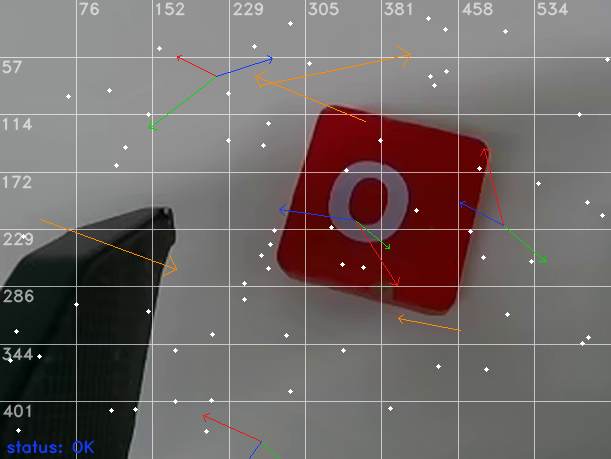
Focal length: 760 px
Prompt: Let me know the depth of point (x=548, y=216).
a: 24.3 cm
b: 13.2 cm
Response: b

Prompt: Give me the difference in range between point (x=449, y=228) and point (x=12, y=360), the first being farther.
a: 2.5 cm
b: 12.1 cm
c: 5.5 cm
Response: c

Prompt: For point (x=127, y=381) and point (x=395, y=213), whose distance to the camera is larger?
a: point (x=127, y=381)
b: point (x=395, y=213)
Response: b

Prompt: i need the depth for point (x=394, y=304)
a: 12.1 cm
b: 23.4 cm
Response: a

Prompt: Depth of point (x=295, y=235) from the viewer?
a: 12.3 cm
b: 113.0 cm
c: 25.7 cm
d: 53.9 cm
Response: a

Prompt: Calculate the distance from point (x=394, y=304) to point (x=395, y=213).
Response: 1.5 cm.

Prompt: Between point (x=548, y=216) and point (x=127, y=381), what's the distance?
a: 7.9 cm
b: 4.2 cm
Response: a

